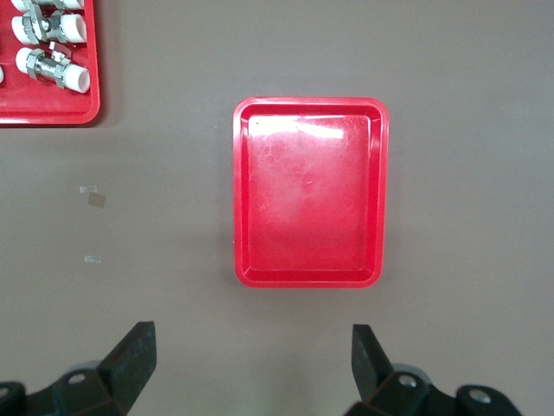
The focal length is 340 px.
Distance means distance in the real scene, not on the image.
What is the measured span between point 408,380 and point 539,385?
77.8cm

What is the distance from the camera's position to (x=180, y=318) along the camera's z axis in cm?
63.8

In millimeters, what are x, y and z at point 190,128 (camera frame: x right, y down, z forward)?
(-157, -143, 593)

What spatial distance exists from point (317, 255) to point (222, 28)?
16.99 inches

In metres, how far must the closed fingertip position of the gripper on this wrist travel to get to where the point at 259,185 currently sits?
0.454

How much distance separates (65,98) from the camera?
58.1 cm

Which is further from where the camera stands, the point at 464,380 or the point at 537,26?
the point at 464,380

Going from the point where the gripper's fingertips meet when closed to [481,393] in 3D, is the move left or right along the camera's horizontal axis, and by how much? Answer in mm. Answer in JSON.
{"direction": "right", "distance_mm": 69}

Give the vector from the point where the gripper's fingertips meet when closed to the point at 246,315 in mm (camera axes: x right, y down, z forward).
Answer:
(-52, 141, 473)

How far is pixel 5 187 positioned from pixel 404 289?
760 mm

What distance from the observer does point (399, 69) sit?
0.578 m

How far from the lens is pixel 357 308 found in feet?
2.082

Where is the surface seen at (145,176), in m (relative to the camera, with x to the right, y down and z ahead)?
(-0.241, -0.060, 0.604)

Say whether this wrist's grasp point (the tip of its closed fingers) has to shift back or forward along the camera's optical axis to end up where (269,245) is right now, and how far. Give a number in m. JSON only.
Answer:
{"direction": "forward", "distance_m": 0.455}

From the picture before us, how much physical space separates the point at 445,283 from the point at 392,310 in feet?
0.364

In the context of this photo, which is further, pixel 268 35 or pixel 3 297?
pixel 3 297

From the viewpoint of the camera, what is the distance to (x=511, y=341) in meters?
0.641

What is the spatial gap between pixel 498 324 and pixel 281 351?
0.419 meters

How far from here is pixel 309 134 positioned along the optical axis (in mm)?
592

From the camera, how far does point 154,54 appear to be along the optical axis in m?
0.576

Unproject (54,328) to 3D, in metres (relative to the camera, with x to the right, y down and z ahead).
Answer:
(-0.434, 0.230, 0.640)

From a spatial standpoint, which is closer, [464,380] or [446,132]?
[446,132]

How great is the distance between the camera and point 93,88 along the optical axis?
560 millimetres

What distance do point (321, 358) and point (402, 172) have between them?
15.12 inches

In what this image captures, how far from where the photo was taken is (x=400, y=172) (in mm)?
602
